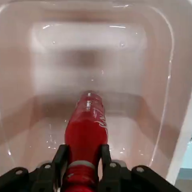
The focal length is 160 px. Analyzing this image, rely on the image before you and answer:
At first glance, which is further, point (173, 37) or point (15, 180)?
point (173, 37)

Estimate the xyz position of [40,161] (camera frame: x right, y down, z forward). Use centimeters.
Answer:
(-11.7, 13.7, 32.1)

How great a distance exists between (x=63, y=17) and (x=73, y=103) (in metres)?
0.148

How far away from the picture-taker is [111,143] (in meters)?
0.327

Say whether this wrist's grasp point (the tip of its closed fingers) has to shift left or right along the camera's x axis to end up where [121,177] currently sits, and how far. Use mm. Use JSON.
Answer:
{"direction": "right", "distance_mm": 27}

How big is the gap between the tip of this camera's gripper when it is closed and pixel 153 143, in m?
0.109

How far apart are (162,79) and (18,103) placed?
21.5cm

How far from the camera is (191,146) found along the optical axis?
31.4 centimetres

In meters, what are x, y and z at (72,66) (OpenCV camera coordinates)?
(-0.042, -0.051, 0.270)

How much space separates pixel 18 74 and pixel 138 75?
0.640 feet

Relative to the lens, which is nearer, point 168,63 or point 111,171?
point 111,171

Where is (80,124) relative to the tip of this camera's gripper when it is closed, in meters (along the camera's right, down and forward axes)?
(-0.006, -0.025, 0.011)

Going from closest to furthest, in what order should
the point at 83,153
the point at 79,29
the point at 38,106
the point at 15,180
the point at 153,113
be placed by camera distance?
the point at 15,180
the point at 83,153
the point at 153,113
the point at 79,29
the point at 38,106

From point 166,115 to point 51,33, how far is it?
0.694ft

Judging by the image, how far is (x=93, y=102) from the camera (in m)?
0.232

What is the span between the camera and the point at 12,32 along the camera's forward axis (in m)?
0.205

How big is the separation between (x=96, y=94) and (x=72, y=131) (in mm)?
134

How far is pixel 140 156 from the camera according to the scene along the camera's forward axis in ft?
0.881

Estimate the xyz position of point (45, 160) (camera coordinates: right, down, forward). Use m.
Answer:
(-0.110, 0.140, 0.332)

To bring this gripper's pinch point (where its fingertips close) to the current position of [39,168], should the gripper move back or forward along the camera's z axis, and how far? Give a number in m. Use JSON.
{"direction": "back", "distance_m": 0.050}

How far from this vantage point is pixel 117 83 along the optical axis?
276mm

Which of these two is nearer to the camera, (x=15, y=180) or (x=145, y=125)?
(x=15, y=180)

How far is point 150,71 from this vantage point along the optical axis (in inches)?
9.55

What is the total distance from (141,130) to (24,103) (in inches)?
8.21

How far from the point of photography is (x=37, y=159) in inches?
12.39

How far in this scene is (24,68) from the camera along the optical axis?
250 millimetres

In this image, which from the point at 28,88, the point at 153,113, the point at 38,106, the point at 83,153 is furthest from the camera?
the point at 38,106
